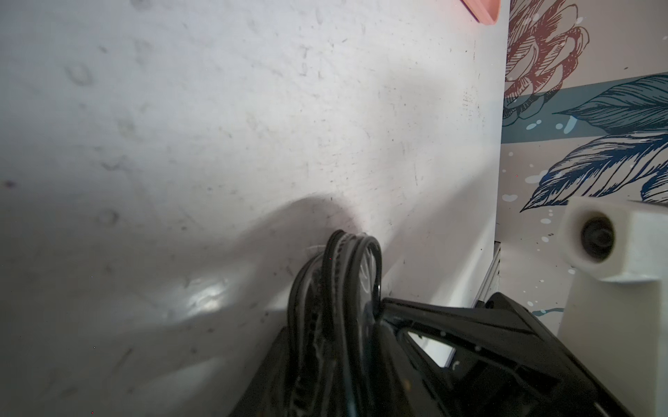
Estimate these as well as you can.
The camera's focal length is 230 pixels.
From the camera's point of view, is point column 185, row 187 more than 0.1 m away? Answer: no
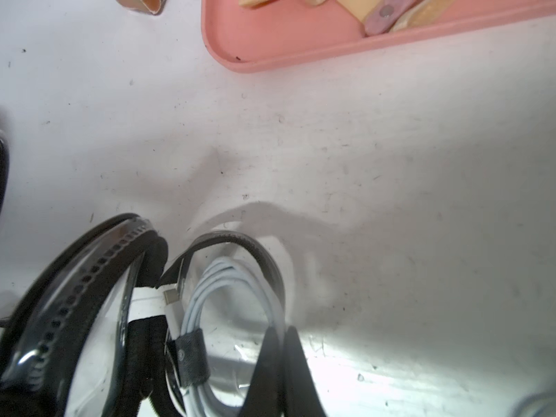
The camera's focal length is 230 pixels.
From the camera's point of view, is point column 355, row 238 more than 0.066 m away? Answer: yes
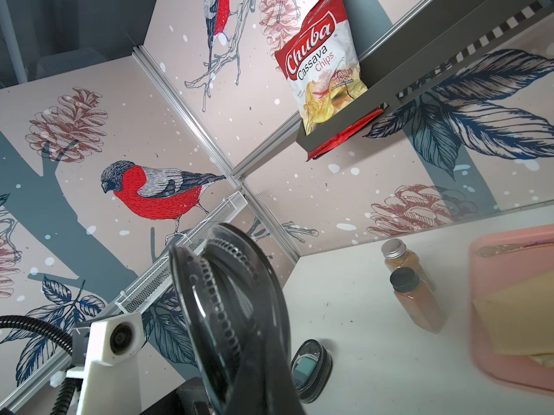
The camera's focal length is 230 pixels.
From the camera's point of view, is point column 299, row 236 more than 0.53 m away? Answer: yes
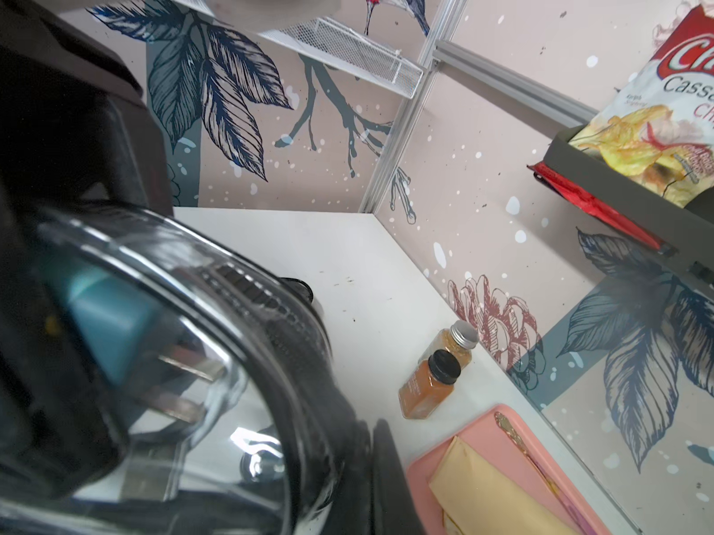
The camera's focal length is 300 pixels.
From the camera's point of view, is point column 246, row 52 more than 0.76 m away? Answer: no
